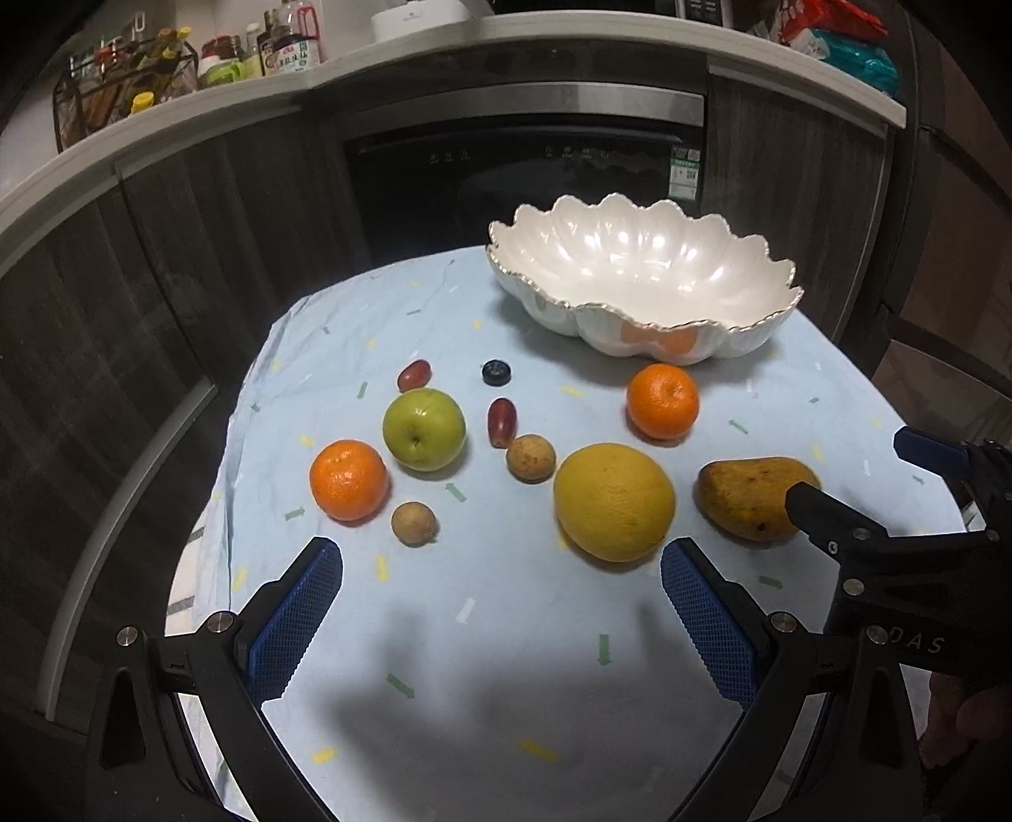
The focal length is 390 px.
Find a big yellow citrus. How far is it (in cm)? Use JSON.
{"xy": [613, 503], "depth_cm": 15.5}
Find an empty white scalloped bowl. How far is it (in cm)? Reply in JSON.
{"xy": [639, 277], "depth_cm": 36.9}
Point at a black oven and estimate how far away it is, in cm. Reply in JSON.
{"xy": [524, 177], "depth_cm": 50.4}
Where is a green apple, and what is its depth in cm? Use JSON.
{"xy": [424, 429], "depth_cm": 20.5}
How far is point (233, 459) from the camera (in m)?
0.239
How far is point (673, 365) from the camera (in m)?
0.250
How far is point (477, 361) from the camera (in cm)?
29.9
